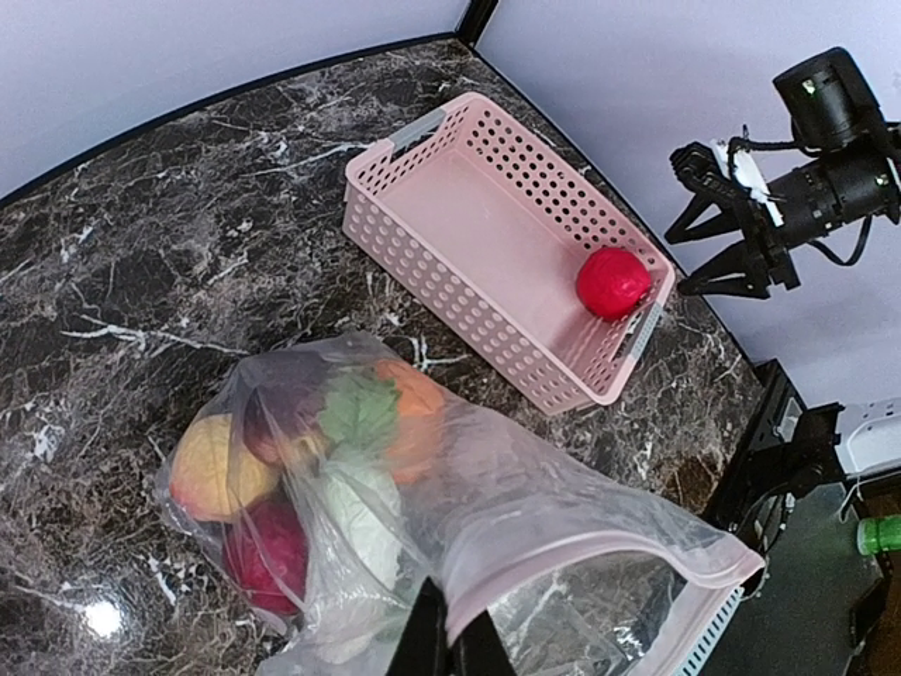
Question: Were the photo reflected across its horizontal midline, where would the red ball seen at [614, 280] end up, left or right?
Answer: right

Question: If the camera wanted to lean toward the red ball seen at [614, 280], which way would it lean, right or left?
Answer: right

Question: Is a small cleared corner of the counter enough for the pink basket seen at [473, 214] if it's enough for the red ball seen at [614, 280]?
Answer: no

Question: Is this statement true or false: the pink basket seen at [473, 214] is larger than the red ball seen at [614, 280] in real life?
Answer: true

